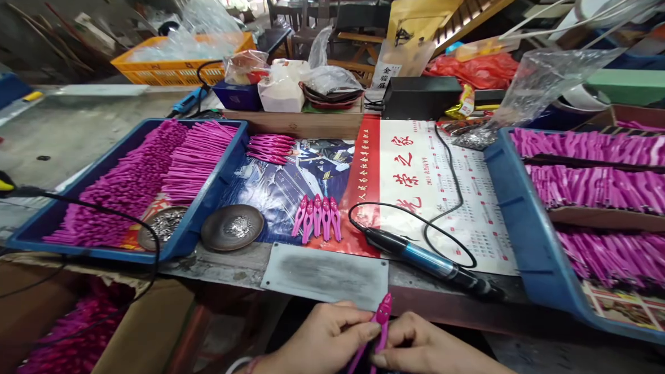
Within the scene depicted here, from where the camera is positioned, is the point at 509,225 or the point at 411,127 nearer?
the point at 509,225

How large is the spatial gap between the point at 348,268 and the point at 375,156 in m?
0.337

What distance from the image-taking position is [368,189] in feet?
1.323

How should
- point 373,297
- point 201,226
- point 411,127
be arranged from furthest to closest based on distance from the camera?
1. point 411,127
2. point 201,226
3. point 373,297

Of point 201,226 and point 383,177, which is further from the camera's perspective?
point 383,177

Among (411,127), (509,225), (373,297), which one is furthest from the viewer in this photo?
(411,127)

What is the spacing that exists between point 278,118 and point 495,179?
51.4 cm

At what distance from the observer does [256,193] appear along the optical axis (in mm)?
385

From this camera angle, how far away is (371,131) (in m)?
0.528

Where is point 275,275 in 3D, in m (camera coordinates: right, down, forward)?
(-0.095, 0.195, 0.279)

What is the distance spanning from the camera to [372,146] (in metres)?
0.492

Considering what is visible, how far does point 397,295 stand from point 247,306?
2.105 feet

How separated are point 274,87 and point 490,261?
0.582 metres

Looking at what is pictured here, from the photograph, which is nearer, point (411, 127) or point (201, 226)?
point (201, 226)

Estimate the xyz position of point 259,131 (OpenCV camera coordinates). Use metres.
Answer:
(-0.201, -0.199, 0.474)

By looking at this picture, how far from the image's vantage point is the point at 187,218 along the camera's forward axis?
0.871 ft

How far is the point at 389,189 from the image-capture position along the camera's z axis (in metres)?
0.407

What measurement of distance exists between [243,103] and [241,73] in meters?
0.071

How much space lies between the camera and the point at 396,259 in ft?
0.994

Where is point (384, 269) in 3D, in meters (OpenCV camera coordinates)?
(0.084, 0.182, 0.299)

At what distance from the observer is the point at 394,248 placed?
294 mm

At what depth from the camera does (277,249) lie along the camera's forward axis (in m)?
0.305

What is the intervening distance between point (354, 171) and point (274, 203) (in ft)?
0.682
